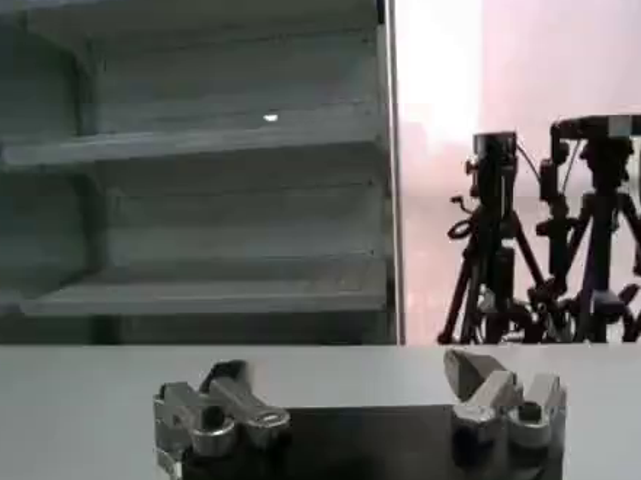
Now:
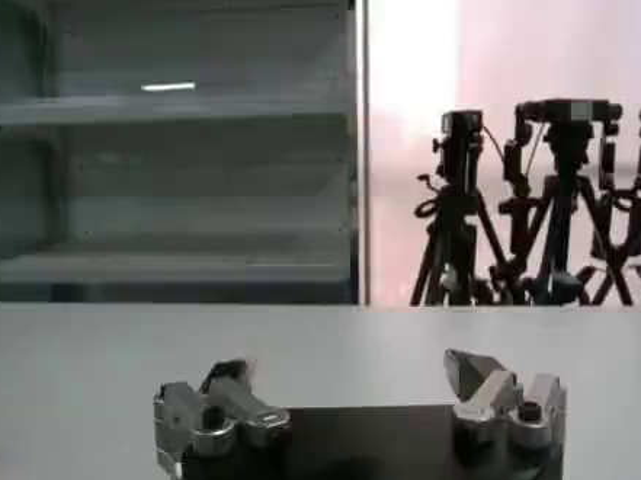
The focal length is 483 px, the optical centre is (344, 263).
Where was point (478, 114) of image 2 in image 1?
[513, 136]
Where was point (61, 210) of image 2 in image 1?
[99, 239]
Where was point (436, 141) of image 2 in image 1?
[469, 163]
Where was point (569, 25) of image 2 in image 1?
[601, 37]
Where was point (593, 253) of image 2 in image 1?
[636, 271]
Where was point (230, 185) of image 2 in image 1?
[262, 211]
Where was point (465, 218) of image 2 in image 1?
[502, 242]
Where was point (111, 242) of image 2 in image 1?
[147, 270]
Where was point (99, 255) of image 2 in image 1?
[136, 284]
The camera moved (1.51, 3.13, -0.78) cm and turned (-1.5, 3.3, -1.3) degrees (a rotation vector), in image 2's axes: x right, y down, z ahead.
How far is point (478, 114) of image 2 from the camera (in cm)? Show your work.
Match in image 1: (513, 136)
Lens distortion: small
Corrected for the turn = (513, 136) rotated by (1.5, -3.3, 1.3) degrees = (486, 128)
Shift in y = 128 - 114 = 14 px
Pixels from centre = 128 - 263 = -135 px
Depth = (focal length × move down - pixels from centre × move ahead) / shift = (483 × 3.13 - (-135) × (-0.78)) / 14 = (1511.79 - 105.3) / 14 = 1406.49 / 14 = 100.5 cm
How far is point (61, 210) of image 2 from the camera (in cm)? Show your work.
Match in image 1: (99, 239)
Lens distortion: small
Corrected for the turn = (99, 239) rotated by (1.5, -3.3, 1.3) degrees = (63, 219)
Shift in y = 219 - 210 = 9 px, too small to triangulate
Depth by eye ≈ 144.0 cm
